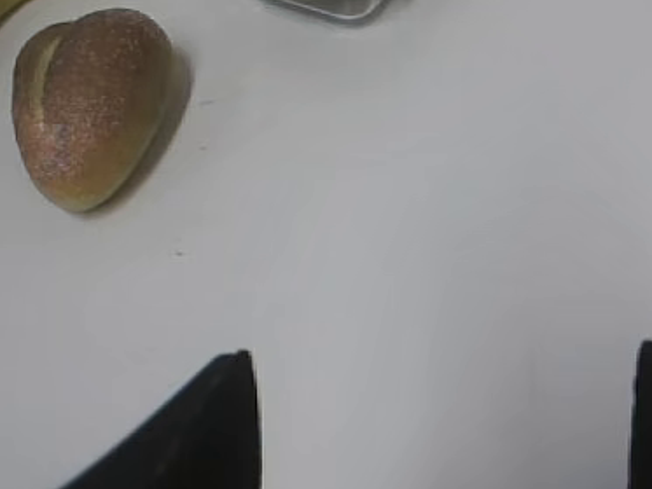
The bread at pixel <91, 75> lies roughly 324 millimeters from the fingertips.
